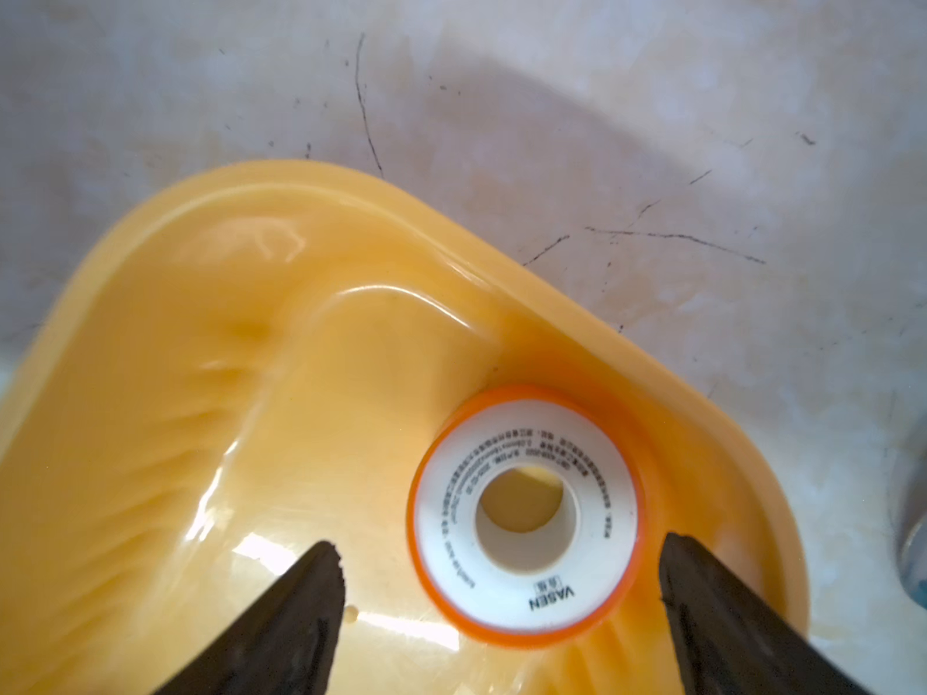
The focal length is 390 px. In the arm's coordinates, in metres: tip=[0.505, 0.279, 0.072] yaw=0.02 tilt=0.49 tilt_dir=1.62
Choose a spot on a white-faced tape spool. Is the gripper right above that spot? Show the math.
White-faced tape spool: pixel (553, 572)
Going straight down, the gripper lands at: (508, 493)
Error right in the image ≈ 0.014 m
Error up in the image ≈ -0.014 m
Image right, in the arm's axes = (cos(yaw), sin(yaw)) = (cos(0.02), sin(0.02)) = (1.000, 0.020)
Image up, in the arm's axes = (-sin(yaw), cos(yaw)) = (-0.020, 1.000)
Move = error right * image right + error up * image up = 0.014 * (1.000, 0.020) + (-0.014) * (-0.020, 1.000) = (0.014, -0.014) m
Target = tip + move = (0.505, 0.279) + (0.014, -0.014) = (0.519, 0.265) m
Length of the move = sqrt(0.014^2 + (-0.014)^2) = 0.01980 m
Lined up (within 0.02 m)? 0.01980 < 0.02, so yes
